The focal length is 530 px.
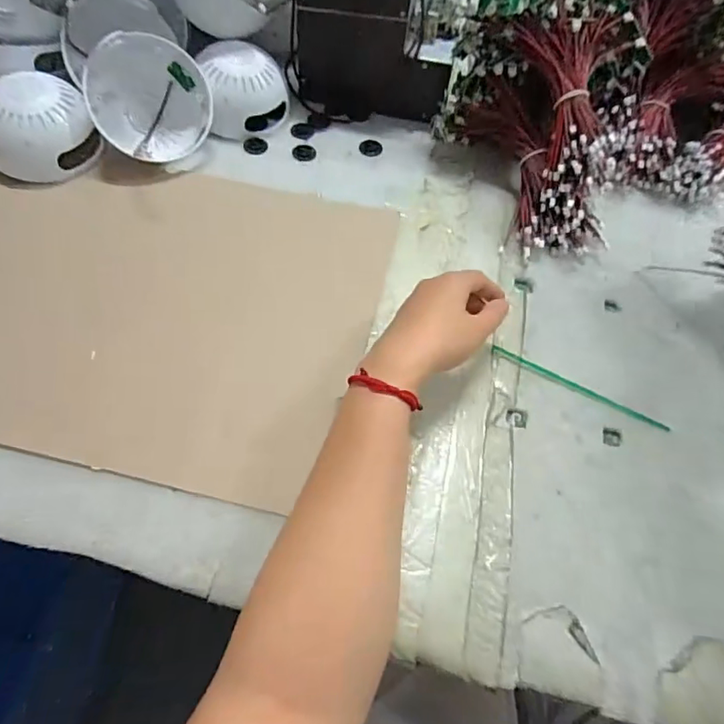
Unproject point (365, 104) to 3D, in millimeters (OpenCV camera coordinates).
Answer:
(3, -288, 590)

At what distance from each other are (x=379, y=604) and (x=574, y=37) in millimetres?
520

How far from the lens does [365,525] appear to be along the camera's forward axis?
329mm

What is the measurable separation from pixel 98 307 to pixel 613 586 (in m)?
0.462

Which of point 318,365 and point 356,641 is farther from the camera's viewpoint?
point 318,365

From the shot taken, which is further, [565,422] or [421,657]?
[565,422]

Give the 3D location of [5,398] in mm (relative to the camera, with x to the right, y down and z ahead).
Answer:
(-266, 27, 394)

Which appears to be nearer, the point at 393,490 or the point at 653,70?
the point at 393,490

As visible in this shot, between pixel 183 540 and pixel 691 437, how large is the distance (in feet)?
1.366

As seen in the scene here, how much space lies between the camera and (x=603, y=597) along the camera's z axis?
14.83 inches

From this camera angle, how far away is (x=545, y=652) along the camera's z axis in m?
0.357

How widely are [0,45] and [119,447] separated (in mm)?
435

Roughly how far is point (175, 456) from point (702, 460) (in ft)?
1.404

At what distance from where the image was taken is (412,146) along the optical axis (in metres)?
0.591

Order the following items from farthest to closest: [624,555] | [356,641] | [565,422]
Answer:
[565,422] > [624,555] > [356,641]

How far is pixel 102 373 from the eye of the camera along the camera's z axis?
42.4 centimetres

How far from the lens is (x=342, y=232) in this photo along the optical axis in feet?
1.719

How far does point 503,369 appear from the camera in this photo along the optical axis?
46.1 centimetres

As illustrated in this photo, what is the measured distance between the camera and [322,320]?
18.79 inches

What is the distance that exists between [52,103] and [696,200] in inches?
26.17

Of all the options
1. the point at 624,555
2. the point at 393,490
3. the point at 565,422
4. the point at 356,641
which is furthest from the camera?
the point at 565,422

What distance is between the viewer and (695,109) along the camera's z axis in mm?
601

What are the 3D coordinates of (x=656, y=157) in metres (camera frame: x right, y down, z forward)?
(0.321, -0.223, 0.577)
